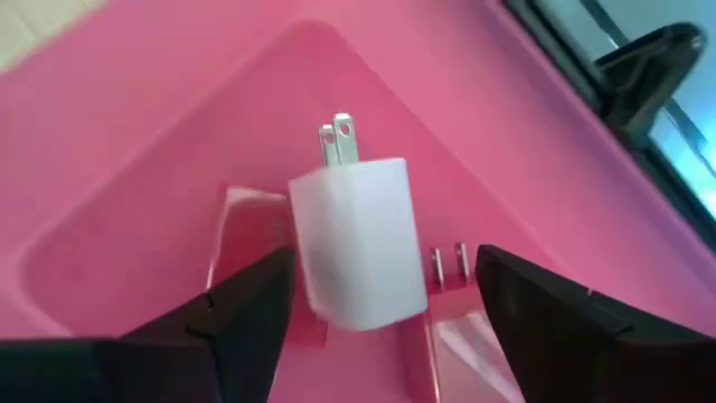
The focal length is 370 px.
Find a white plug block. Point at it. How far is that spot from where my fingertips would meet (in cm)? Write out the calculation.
Where the fingertips would meet: pixel (391, 263), depth ~ 10.9 cm
White plug block: pixel (351, 203), depth ~ 10.0 cm
Forward = object depth - fingertip depth = 10.0 - 10.9 = -0.9 cm
Right of the fingertips ~ -1.2 cm
Down from the fingertips ~ -1.8 cm
Distance = sqrt(forward**2 + right**2 + down**2) = sqrt((-0.9)**2 + (-1.2)**2 + (-1.8)**2) = 2.3 cm
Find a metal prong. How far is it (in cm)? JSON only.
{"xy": [436, 255], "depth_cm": 17.5}
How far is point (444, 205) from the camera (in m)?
0.179
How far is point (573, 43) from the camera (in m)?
0.189
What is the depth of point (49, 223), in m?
0.136
